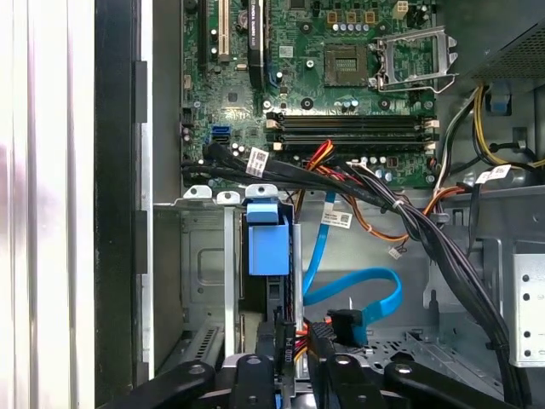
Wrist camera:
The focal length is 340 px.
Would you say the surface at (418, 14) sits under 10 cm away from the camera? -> No
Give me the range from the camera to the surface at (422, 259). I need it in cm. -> Somewhere near 33.9 cm.
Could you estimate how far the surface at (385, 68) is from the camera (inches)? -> Approximately 12.7 in.
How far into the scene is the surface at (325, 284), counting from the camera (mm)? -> 338 mm, roughly.
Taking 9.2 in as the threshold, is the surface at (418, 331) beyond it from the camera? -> Yes
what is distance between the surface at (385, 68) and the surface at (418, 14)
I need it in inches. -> I'd say 2.6 in.
